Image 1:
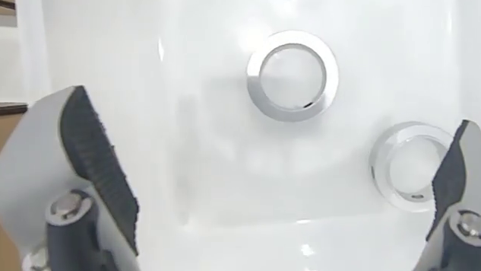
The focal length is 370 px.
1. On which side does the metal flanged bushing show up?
right
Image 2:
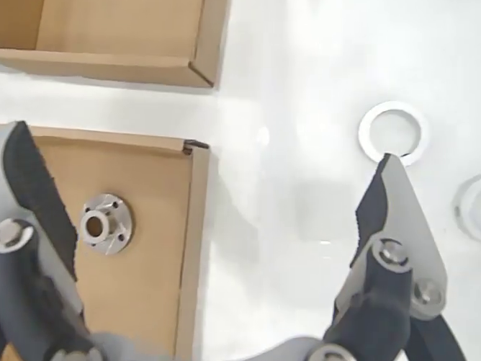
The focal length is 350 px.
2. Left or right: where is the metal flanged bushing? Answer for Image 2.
left
